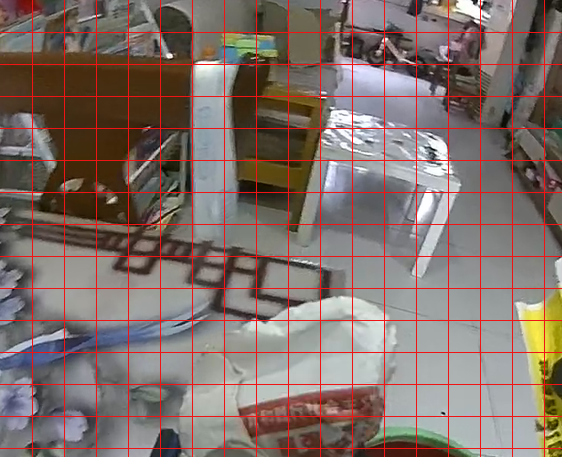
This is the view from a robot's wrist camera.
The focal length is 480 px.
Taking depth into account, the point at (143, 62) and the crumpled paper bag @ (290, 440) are 0.52m apart.
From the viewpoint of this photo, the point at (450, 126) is 3.98m away.
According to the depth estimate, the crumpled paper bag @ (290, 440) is 0.09m from the camera.
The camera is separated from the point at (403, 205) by 2.44m.
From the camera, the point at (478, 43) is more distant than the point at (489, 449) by 3.31m.
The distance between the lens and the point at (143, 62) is 0.53m.
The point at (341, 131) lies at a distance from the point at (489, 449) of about 1.28m.
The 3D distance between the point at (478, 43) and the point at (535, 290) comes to 3.49m.
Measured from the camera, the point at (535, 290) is 2.00m away.
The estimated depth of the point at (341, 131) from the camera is 1.89m.
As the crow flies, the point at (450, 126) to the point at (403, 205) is 1.93m.
